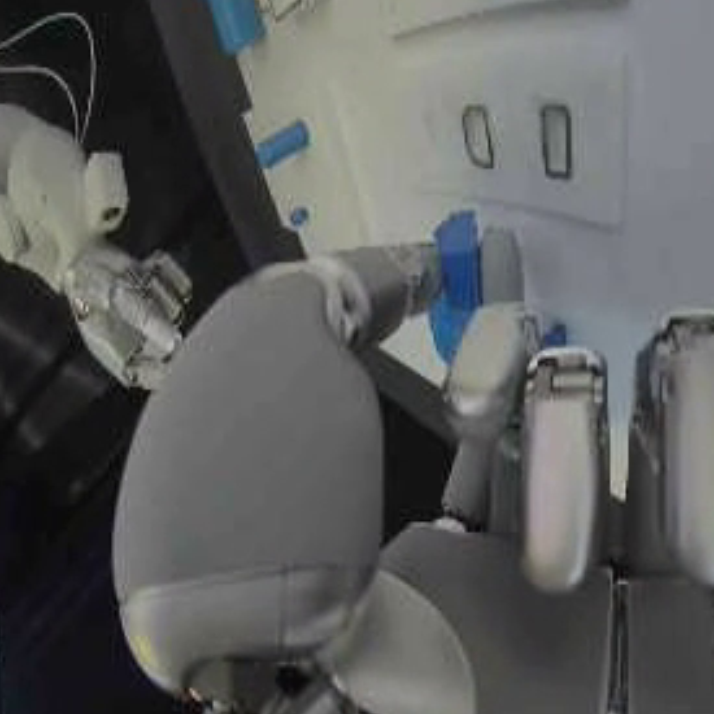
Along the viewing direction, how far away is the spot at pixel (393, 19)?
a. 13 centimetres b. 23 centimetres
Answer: a. 13 centimetres
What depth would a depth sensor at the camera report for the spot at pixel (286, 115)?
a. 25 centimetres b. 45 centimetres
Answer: a. 25 centimetres
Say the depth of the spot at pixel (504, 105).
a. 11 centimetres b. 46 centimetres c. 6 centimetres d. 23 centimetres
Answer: a. 11 centimetres
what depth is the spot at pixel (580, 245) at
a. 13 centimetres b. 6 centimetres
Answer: a. 13 centimetres
